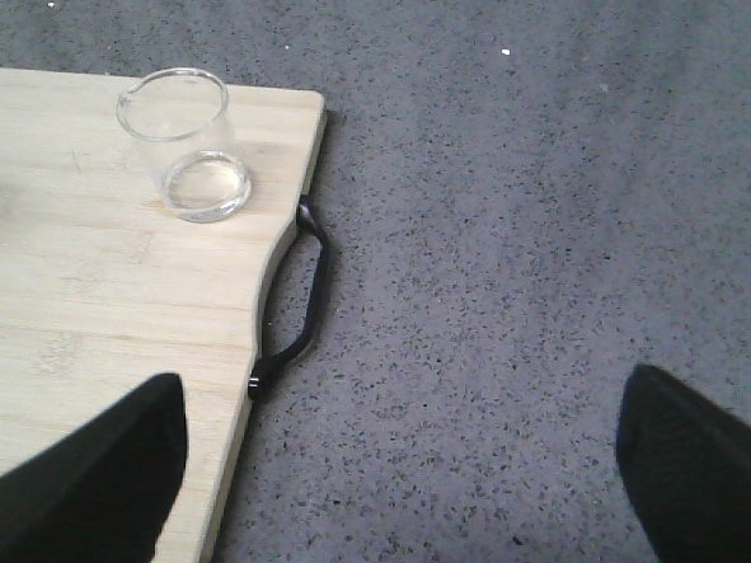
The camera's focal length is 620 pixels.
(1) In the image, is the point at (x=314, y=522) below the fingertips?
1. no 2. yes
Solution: 2. yes
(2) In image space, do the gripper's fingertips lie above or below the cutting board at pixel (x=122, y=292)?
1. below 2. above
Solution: 1. below
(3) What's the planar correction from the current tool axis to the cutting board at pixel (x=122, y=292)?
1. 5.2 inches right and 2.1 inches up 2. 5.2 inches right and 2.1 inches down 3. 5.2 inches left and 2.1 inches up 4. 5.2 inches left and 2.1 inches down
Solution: 4. 5.2 inches left and 2.1 inches down
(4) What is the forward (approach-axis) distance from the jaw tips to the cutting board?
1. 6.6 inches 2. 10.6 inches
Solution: 1. 6.6 inches
